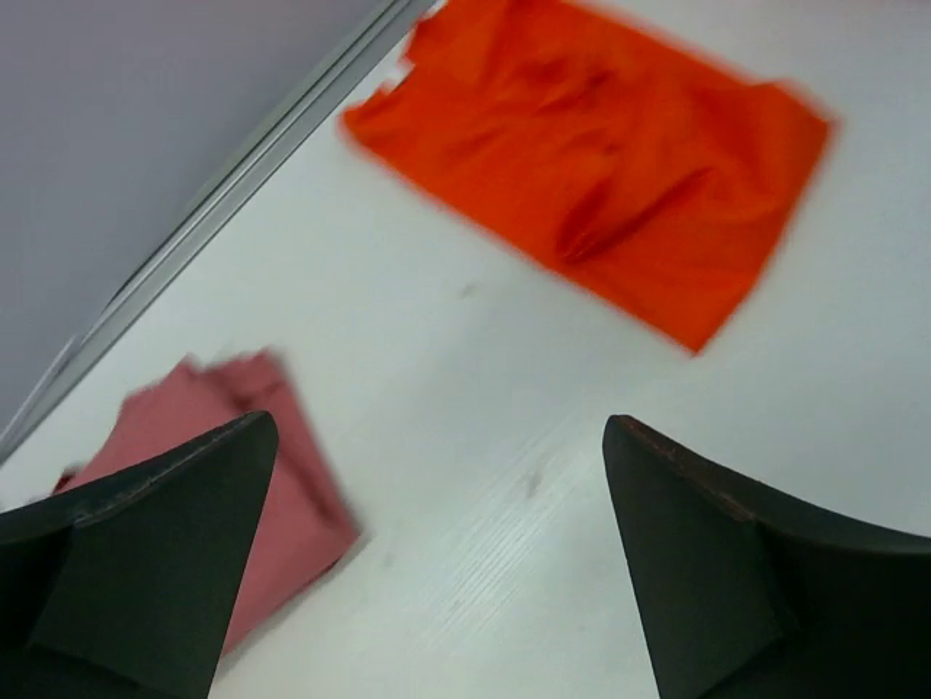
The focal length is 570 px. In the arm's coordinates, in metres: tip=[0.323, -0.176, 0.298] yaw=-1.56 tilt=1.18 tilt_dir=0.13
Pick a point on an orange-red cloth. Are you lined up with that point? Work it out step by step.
Orange-red cloth: pixel (632, 163)
Going straight down, the gripper lands at: (559, 488)
Error right in the picture ≈ 0.069 m
Error up in the picture ≈ 0.239 m
Picture right, in the arm's axes = (cos(yaw), sin(yaw)) = (cos(-1.56), sin(-1.56)) = (0.011, -1.000)
Picture up, in the arm's axes = (-sin(yaw), cos(yaw)) = (1.000, 0.011)
Move = error right × picture right + error up × picture up = 0.069 × (0.011, -1.000) + 0.239 × (1.000, 0.011) = (0.240, -0.066) m
New position = tip + move = (0.323, -0.176) + (0.240, -0.066) = (0.563, -0.242) m
Length of the move = √(0.240² + (-0.066)²) = 0.249 m
Lined up (within 0.02 m)? 0.249 ≥ 0.02, so no
